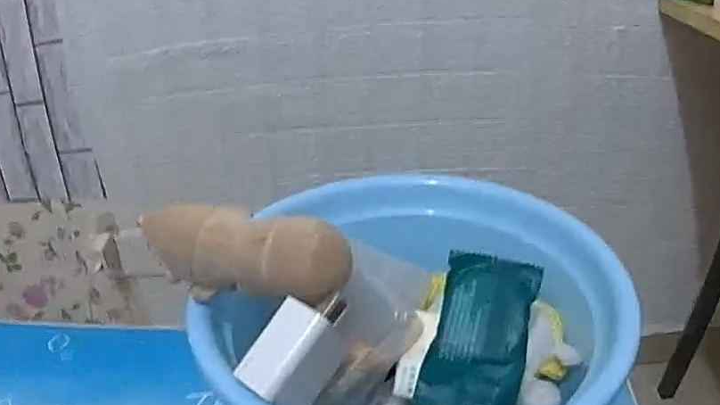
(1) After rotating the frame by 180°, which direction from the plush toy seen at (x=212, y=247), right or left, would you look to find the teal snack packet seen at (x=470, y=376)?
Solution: Left.
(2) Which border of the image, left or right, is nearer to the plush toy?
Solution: Left.
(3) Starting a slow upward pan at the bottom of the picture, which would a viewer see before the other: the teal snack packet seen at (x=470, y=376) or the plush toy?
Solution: The teal snack packet.
